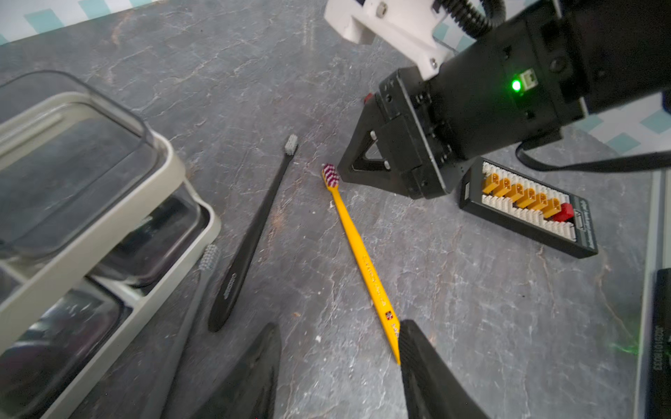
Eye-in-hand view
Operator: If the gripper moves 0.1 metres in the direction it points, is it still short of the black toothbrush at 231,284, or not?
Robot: No.
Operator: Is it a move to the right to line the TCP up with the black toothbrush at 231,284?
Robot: No.
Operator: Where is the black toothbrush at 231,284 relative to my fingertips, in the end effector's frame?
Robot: Left 0.086 metres, down 0.052 metres and forward 0.078 metres.
